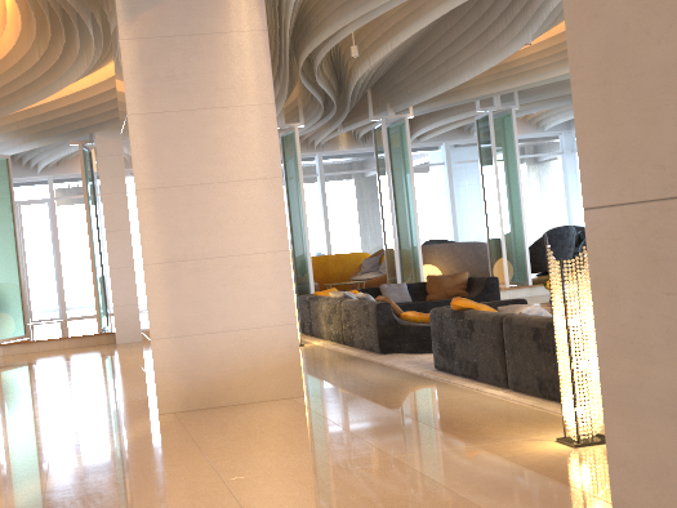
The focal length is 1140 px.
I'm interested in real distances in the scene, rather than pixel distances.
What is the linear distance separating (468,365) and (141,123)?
3.39 m

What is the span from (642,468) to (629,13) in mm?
465

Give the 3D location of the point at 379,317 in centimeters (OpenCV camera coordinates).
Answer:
(44, 70, 1249)

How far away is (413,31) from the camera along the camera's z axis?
1278 cm

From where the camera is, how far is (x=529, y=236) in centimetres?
2863

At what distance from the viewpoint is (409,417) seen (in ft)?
26.4

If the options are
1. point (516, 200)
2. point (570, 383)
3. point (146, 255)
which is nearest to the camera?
point (570, 383)

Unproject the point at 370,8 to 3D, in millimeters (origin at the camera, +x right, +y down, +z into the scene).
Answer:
(309, -2394, 11220)

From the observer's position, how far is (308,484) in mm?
6052

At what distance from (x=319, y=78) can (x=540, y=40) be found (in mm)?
3399

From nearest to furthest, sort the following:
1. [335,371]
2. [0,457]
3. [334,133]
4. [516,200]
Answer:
1. [0,457]
2. [335,371]
3. [516,200]
4. [334,133]

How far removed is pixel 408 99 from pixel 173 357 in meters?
11.0

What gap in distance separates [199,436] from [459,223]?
20.7 metres

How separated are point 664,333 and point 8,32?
1305 centimetres

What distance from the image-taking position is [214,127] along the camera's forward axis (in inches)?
377

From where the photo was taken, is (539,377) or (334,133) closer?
(539,377)

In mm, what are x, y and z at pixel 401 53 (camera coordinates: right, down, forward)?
(902, -2888, 16602)

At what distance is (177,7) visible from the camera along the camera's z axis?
9507mm

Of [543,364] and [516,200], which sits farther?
[516,200]

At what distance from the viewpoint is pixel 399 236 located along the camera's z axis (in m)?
21.1

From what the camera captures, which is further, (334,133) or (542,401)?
(334,133)

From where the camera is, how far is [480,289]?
54.7ft

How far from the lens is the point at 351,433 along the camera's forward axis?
755 centimetres
